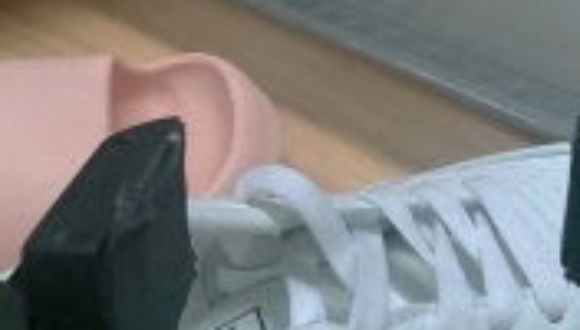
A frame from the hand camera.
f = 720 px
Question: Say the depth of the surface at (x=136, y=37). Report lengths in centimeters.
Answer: around 37.4 centimeters

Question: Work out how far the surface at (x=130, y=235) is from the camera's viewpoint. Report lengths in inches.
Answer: around 3.0 inches

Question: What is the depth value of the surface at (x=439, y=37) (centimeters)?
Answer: around 33.6 centimeters

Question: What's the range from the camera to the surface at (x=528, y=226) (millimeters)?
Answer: around 182 millimeters

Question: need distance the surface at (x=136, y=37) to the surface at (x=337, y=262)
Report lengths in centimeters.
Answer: around 24.6 centimeters

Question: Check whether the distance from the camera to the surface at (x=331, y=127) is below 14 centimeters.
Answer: no

